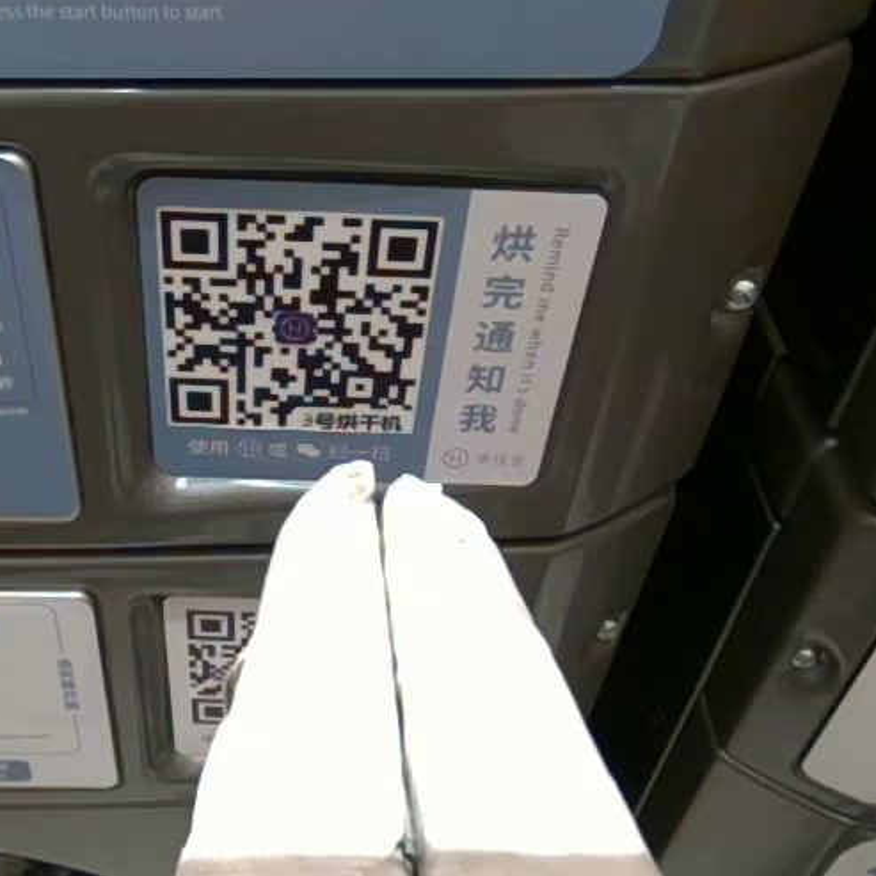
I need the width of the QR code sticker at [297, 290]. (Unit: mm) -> Approximately 60mm
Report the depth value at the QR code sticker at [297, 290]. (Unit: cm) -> Approximately 25.8cm
